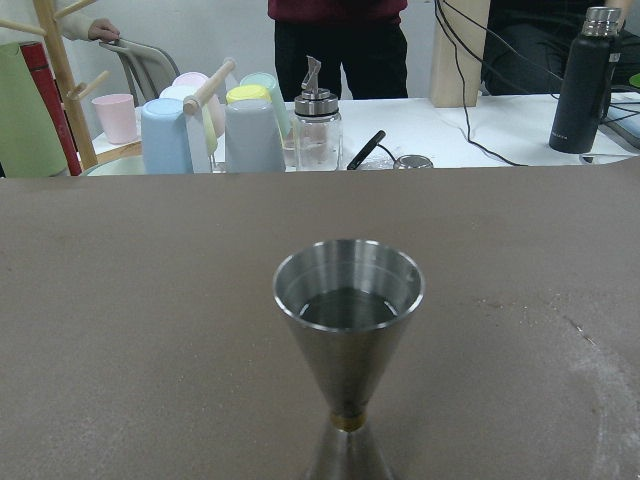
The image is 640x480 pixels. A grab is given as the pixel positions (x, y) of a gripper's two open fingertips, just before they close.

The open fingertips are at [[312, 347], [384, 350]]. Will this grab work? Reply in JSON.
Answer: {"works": false, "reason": "too_narrow"}

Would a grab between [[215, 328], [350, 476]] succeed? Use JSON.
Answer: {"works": false, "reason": "slips"}

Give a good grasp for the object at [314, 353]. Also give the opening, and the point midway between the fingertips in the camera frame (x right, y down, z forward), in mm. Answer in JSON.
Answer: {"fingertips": [[248, 347], [450, 350]], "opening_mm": 70, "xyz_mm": [10, 37, 162]}

